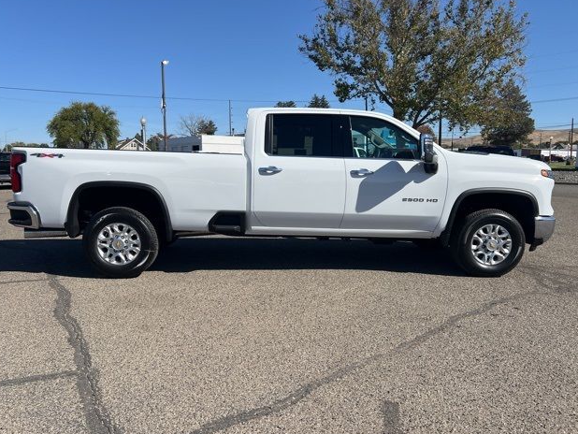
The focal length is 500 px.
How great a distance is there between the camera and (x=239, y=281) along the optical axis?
5901 mm

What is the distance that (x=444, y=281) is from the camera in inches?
236

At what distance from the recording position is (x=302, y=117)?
6066 millimetres

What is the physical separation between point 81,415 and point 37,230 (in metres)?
3.48

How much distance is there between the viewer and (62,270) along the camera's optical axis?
6.33 metres

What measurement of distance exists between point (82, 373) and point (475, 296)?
3935 millimetres

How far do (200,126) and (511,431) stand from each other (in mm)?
68891

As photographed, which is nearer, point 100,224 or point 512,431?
point 512,431

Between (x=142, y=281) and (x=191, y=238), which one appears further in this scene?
(x=191, y=238)

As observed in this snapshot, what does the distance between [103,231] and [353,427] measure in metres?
4.02

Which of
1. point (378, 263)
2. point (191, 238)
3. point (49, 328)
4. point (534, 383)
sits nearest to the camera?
point (534, 383)

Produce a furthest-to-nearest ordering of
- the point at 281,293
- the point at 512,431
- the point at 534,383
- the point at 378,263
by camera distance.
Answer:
the point at 378,263, the point at 281,293, the point at 534,383, the point at 512,431

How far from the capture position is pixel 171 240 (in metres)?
6.38

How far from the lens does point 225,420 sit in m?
2.93

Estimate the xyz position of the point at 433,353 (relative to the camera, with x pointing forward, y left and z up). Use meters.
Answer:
(3.90, -1.13, -1.06)

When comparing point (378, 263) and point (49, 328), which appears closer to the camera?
point (49, 328)

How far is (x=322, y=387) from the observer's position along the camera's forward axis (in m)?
3.32

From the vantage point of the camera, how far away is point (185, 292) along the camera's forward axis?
5.42m

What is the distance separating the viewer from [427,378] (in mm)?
3480

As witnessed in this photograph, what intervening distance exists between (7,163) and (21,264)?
18.0m

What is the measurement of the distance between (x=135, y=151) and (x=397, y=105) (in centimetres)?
1450

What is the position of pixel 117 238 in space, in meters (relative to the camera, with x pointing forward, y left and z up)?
(5.81, 2.01, -0.26)

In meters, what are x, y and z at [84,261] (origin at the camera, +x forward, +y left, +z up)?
(6.90, 2.84, -0.62)
